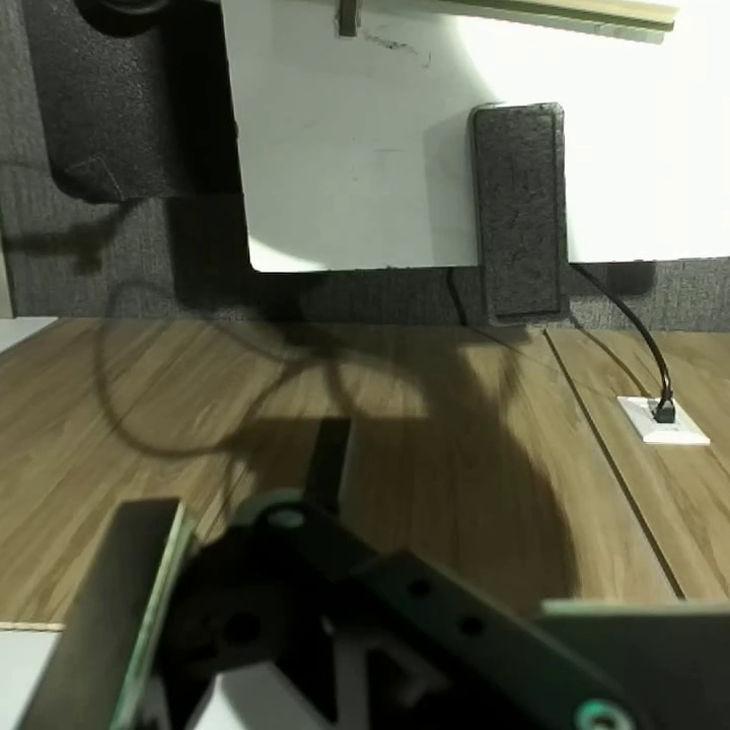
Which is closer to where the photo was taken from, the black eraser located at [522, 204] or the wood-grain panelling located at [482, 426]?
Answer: The black eraser.
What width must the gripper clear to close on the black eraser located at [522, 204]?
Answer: 5.2 cm.
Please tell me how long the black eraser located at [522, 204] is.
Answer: 12.6 cm.
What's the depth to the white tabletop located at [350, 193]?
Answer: 45.2 cm.
